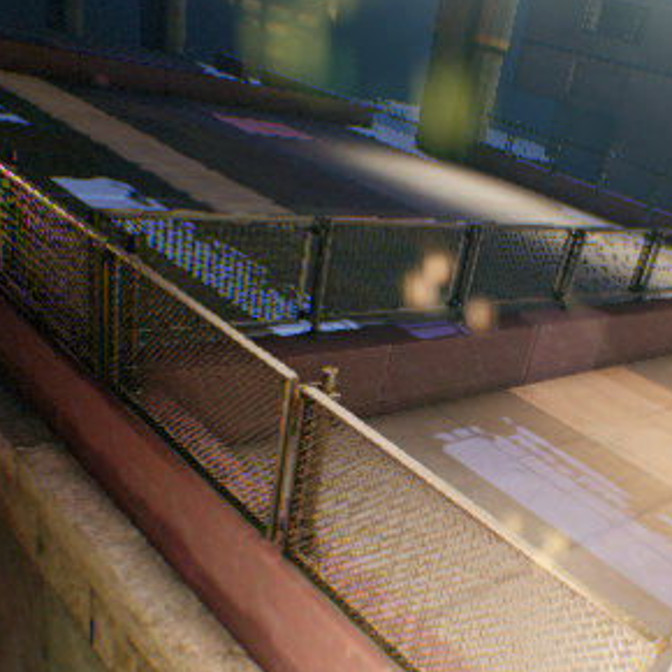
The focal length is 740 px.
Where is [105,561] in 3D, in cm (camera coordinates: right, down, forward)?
(-168, 175, 595)

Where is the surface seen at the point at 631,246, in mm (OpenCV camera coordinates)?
(9528, -2867, 22943)

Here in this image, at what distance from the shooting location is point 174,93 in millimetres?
32076

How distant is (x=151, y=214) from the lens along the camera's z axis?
7.17 metres

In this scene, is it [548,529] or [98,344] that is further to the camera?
[548,529]

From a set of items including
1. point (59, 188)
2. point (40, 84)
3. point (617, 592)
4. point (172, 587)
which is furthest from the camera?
point (40, 84)

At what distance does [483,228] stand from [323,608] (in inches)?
241

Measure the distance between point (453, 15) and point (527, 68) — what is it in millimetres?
12498

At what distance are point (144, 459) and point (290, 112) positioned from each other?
30.9 meters

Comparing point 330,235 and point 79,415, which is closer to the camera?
point 79,415

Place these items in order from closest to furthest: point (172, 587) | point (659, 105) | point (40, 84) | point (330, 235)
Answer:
point (172, 587)
point (330, 235)
point (40, 84)
point (659, 105)

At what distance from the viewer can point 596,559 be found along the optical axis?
6.71 meters

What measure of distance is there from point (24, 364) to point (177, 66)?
39517 millimetres

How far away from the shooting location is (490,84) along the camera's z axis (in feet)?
104

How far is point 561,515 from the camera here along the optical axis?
7.40 m

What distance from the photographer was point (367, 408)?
347 inches

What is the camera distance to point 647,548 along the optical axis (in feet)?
23.0

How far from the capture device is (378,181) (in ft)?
79.7

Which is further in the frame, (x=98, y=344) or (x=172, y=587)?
(x=98, y=344)

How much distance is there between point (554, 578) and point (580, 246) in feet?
28.3

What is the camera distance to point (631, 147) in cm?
3714

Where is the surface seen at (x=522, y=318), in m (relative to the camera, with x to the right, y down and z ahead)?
(2.71, -0.23, 10.43)

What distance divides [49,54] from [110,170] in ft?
42.7
